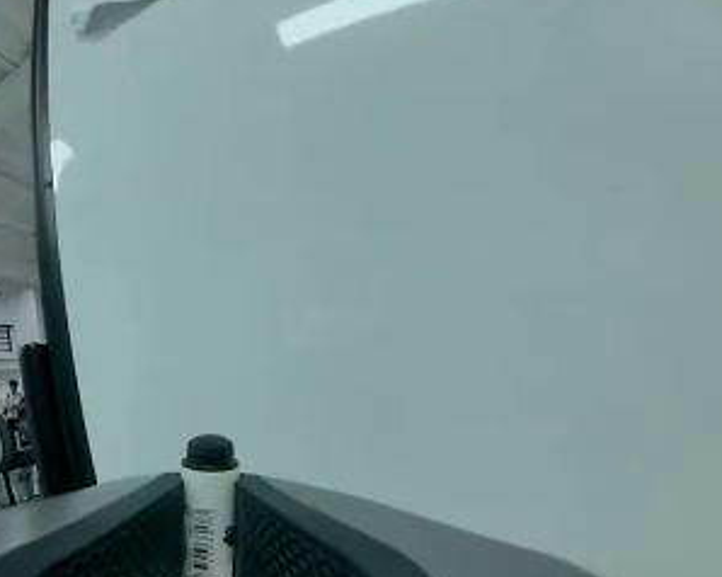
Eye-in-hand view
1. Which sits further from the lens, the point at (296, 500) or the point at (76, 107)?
the point at (76, 107)
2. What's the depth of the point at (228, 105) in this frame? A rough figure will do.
about 19 cm
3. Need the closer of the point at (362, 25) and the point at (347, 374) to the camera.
the point at (347, 374)
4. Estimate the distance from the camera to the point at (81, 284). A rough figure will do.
about 17 cm
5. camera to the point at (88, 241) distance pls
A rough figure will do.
about 17 cm
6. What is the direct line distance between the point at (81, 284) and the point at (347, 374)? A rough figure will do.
about 16 cm
